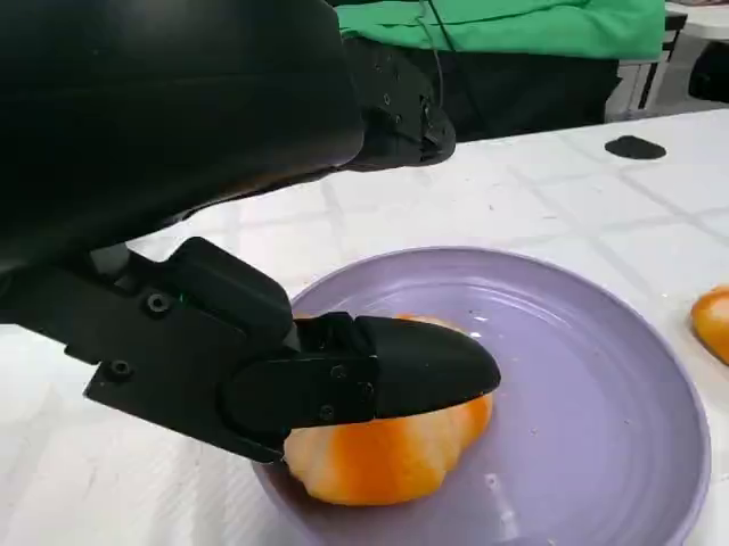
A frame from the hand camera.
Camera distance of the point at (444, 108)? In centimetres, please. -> 66.7 cm.
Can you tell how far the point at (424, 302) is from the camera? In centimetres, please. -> 27.6 cm.
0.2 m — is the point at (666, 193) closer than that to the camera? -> No.
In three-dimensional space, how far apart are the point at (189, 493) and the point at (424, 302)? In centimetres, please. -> 16.0 cm.
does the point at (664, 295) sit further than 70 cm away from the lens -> No.
